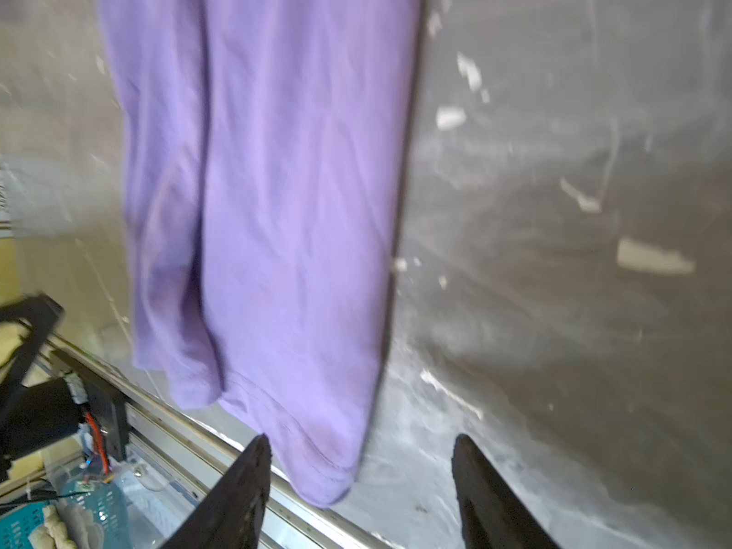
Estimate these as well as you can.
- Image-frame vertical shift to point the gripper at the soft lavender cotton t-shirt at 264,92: up
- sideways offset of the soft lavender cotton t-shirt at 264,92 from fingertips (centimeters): left 3.9
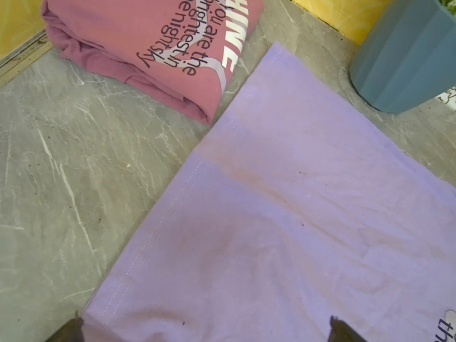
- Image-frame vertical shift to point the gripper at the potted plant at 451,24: up
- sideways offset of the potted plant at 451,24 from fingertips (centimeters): right 24.5
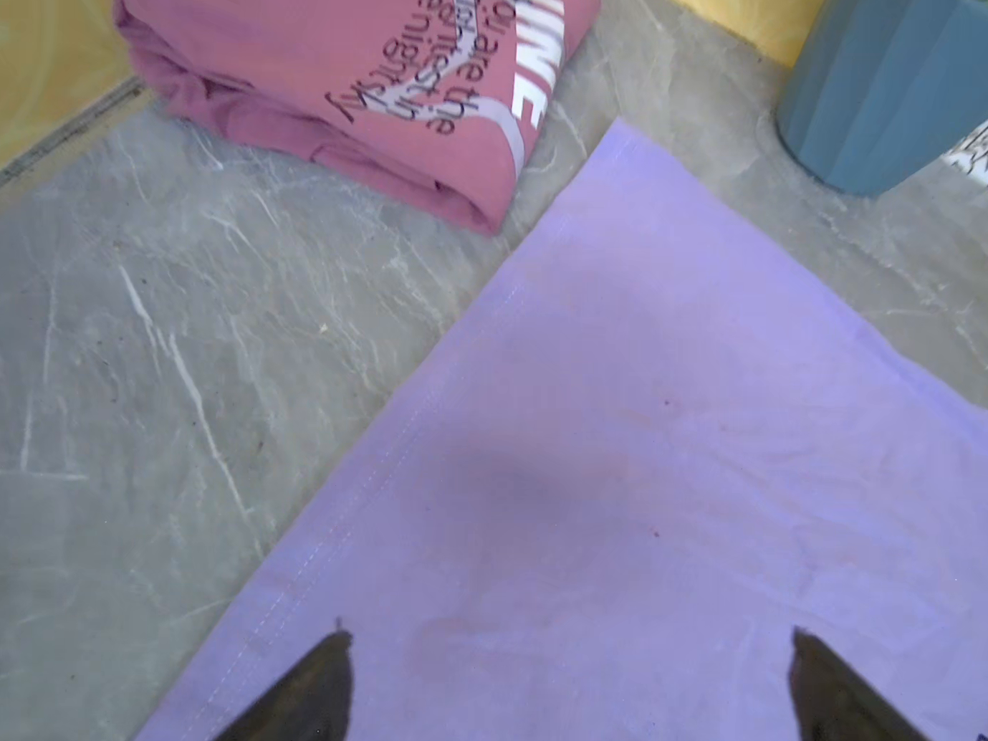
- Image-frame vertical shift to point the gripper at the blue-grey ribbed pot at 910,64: up
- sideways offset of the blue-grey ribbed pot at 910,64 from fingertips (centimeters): right 19.2
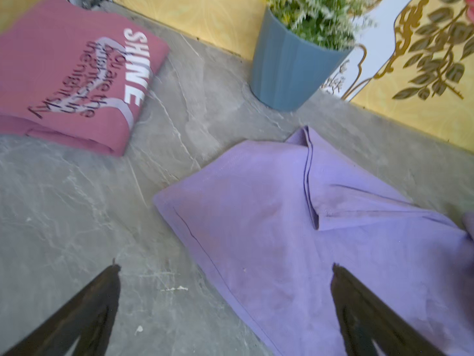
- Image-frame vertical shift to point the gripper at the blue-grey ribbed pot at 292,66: up
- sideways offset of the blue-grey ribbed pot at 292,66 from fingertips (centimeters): right 9.7
